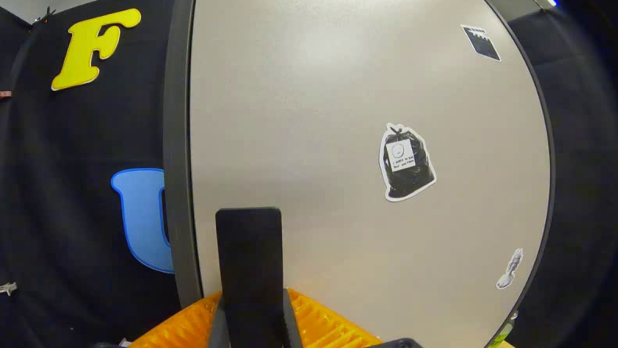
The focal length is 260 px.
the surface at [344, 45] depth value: 14.9 cm
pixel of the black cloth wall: [61, 218]
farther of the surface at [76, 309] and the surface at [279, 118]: The surface at [76, 309]
